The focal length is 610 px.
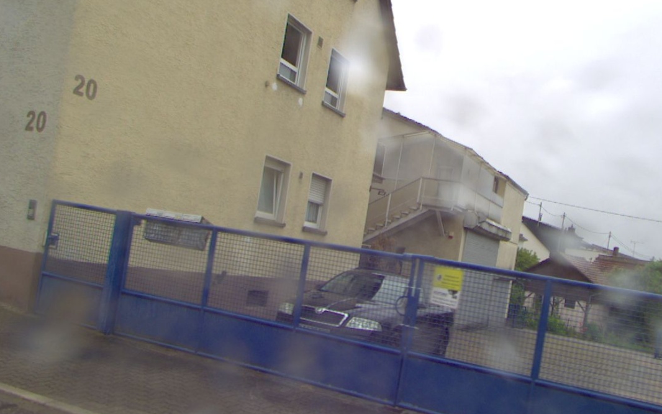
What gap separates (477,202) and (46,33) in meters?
17.2

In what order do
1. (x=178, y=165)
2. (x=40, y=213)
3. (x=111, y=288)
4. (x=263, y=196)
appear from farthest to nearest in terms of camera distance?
(x=263, y=196) → (x=178, y=165) → (x=40, y=213) → (x=111, y=288)

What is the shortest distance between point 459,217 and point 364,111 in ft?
24.4

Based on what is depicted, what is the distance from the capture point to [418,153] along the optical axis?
76.0ft

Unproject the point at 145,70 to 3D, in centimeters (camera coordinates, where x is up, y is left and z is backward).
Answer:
(199, 281, -991)

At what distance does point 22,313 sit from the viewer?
8.56 metres

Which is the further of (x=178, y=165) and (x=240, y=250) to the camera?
(x=240, y=250)

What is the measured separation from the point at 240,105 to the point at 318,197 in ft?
12.7

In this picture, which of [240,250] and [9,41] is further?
[240,250]

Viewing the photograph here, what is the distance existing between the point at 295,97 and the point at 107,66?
4944 millimetres

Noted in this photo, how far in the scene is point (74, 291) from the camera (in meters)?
8.36

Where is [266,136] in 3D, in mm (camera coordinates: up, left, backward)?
(1363, 1281, -12841)

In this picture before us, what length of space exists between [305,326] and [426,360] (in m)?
3.96

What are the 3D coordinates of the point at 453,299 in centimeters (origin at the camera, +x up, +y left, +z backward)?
(-88, -122, -596)

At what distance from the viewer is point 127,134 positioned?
9.76 metres

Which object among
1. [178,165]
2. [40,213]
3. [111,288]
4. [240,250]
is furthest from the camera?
[240,250]

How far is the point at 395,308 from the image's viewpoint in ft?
20.3

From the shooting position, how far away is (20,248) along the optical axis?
8751mm

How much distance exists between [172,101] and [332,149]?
18.0 feet

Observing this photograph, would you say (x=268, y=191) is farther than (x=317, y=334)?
Yes

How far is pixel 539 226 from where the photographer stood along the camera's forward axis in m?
64.6

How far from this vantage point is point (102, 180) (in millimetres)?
9429

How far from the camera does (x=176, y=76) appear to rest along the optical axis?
1050cm
